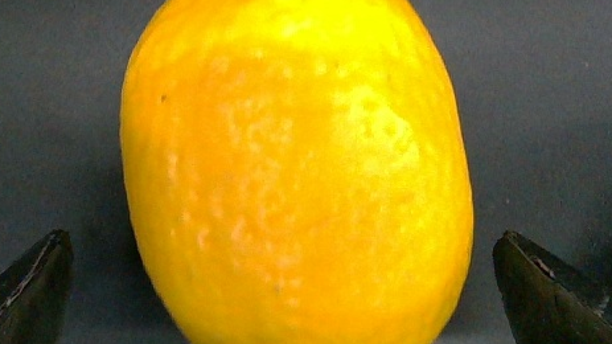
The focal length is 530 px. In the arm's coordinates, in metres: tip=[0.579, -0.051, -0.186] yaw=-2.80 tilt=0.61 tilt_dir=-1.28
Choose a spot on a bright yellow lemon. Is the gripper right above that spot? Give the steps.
Bright yellow lemon: pixel (296, 181)
Where the gripper would land: (275, 251)
Gap right in the picture ~ -0.001 m
Gap up in the picture ~ 0.013 m
Picture right, in the arm's axes = (cos(yaw), sin(yaw)) = (cos(-2.80), sin(-2.80)) = (-0.942, -0.335)
Picture up, in the arm's axes = (-sin(yaw), cos(yaw)) = (0.335, -0.942)
Move = gap right * picture right + gap up * picture up = -0.001 * (-0.942, -0.335) + 0.013 * (0.335, -0.942) = (0.005, -0.012) m
Goal = tip + move = (0.579, -0.051) + (0.005, -0.012) = (0.584, -0.063) m
Distance to move = sqrt(0.005**2 + (-0.012)**2) = 0.013 m
Lined up (within 0.02 m)? 0.013 < 0.02, so yes
